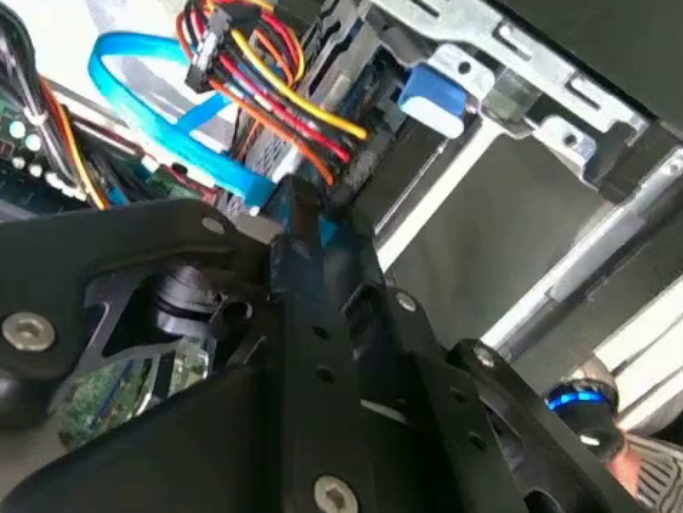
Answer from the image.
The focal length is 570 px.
Query: How wide is the blue plastic latch at x=431, y=98, for grasping purposes? In centimetres, please. Digits only.
Result: 1.6
